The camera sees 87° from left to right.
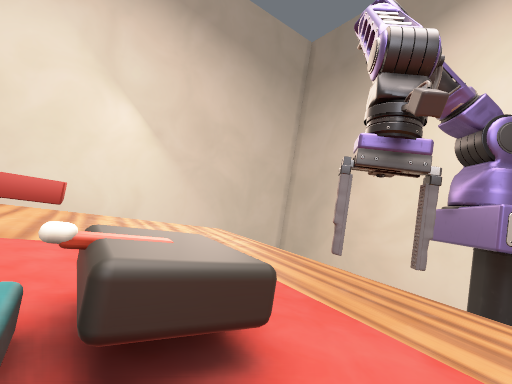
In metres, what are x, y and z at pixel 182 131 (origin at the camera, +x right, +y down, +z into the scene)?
(-0.493, -0.406, 1.824)

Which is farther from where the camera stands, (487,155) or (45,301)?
(487,155)

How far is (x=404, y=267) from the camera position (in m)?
1.451

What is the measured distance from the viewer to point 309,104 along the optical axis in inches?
91.33

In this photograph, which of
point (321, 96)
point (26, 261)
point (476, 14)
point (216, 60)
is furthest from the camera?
point (321, 96)

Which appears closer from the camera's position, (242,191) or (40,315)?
(40,315)

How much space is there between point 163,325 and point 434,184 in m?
0.319

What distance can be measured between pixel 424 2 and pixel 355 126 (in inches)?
31.19

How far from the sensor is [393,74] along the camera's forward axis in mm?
323

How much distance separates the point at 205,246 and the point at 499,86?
5.450 ft

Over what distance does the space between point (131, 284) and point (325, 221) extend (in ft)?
6.347

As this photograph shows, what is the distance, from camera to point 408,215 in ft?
4.861

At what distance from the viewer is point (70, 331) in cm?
14.5

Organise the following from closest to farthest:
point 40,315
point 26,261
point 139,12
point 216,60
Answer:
1. point 40,315
2. point 26,261
3. point 139,12
4. point 216,60

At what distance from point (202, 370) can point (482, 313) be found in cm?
67.3

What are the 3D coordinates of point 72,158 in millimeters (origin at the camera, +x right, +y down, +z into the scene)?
(-1008, -184, 1493)

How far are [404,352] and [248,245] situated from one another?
494 millimetres

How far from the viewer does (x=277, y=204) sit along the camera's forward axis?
2.291 meters

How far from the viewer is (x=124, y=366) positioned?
0.124 metres

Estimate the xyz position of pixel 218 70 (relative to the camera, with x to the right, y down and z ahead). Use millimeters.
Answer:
(-269, -873, 1952)

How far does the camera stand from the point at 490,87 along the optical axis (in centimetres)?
127.6

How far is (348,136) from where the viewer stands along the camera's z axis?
191.5 centimetres

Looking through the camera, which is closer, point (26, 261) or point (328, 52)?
point (26, 261)
